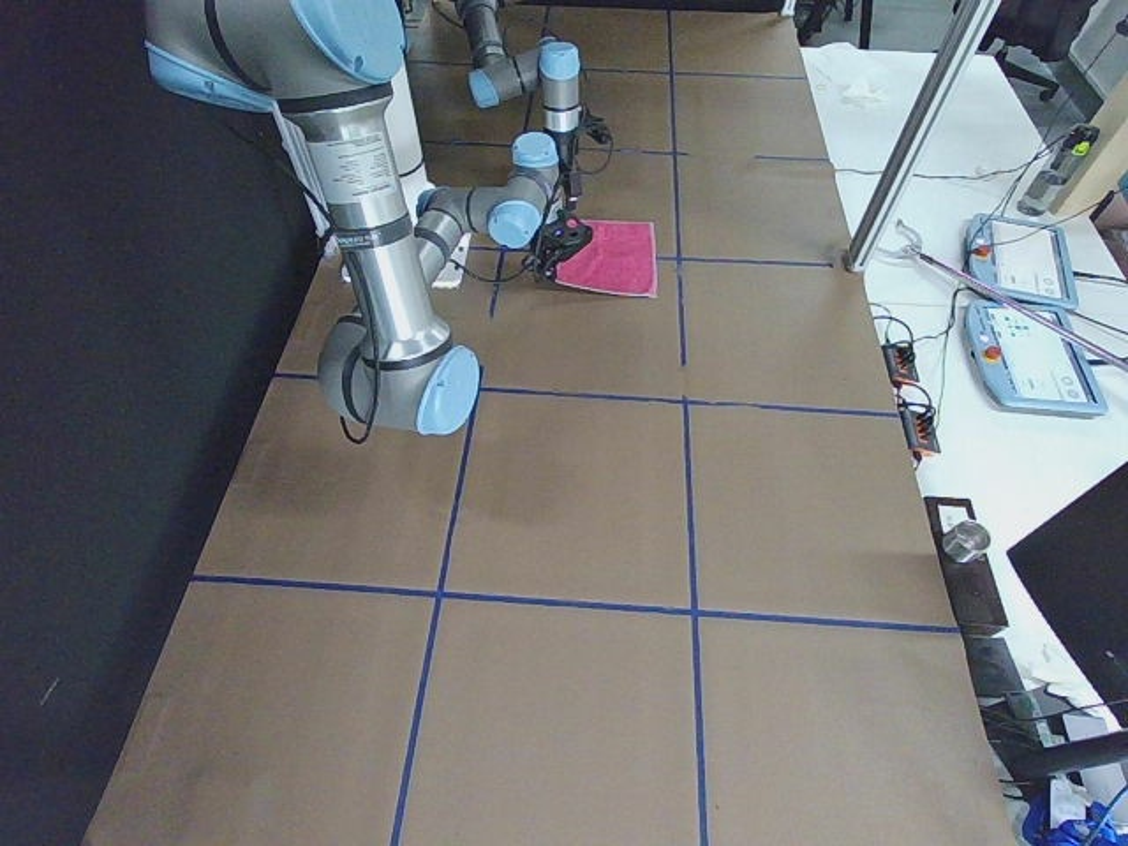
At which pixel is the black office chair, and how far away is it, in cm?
(1037, 34), 299.1 cm
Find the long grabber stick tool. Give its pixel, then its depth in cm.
(917, 247), 162.1 cm
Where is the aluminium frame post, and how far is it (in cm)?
(972, 29), 101.5 cm
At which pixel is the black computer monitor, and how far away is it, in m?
(1077, 561), 0.879 m
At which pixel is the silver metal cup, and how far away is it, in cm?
(968, 540), 108.7 cm
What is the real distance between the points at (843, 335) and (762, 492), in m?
0.428
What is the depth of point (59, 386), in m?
0.835
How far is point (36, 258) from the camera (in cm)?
77.2
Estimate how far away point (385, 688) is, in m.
0.940
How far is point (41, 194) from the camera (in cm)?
76.4
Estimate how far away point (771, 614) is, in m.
1.003
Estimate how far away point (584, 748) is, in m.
0.897
